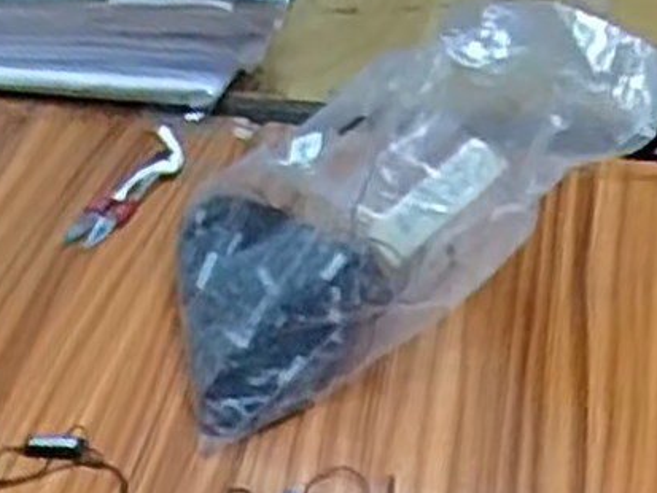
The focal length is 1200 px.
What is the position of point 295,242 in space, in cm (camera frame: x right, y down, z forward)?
(-1.8, -0.2, 62.3)

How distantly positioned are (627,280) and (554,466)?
0.152 m

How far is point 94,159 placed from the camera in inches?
29.96

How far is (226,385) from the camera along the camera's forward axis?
0.566 m

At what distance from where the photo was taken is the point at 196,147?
0.776 metres

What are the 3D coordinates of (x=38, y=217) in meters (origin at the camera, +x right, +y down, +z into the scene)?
(-0.175, -0.017, 0.710)

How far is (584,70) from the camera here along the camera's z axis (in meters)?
0.568

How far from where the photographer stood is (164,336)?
0.625m

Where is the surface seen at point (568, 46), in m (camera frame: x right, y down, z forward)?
(0.108, -0.092, 0.570)

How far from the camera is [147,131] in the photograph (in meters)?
0.777

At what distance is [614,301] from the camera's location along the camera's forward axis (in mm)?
662

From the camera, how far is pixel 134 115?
2.615 ft

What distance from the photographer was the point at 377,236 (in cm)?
63.2

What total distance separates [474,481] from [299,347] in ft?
0.331
